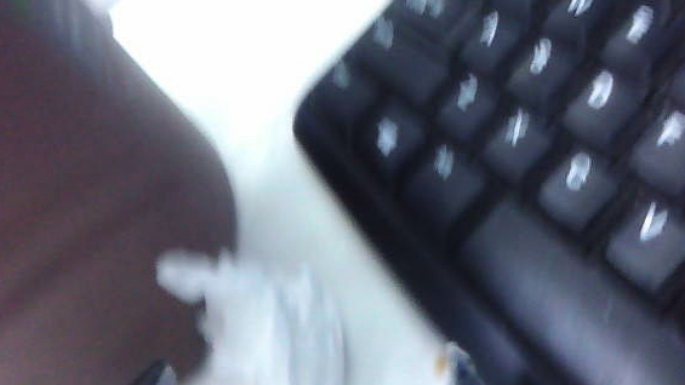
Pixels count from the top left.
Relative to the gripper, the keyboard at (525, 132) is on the right.
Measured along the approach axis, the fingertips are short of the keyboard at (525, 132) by 0.06 m.
